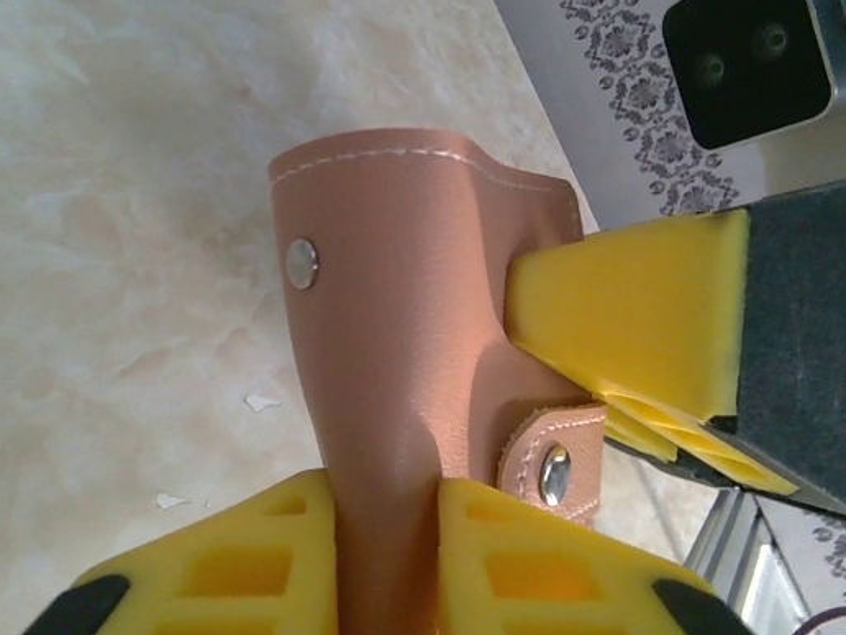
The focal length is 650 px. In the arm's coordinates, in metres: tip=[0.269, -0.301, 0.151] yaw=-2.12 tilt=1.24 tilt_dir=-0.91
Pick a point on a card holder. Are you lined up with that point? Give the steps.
Card holder: at (395, 371)
Where the gripper would land if it went straight down: (19, 609)
Error right in the image: about -0.017 m (measured parallel to the ground, though from here the point appears right of the landing spot)
Error up in the image: about 0.010 m
Image right, in the arm's axes = (cos(yaw), sin(yaw)) = (cos(-2.12), sin(-2.12)) = (-0.522, -0.853)
Image up, in the arm's axes = (-sin(yaw), cos(yaw)) = (0.853, -0.522)
Move = error right * image right + error up * image up = -0.017 * (-0.522, -0.853) + 0.010 * (0.853, -0.522) = (0.017, 0.009) m
Goal = tip + move = (0.269, -0.301) + (0.017, 0.009) = (0.286, -0.292) m
Length of the move = sqrt(0.017^2 + 0.009^2) = 0.019 m
Lined up (within 0.02 m)? 0.019 < 0.02, so yes
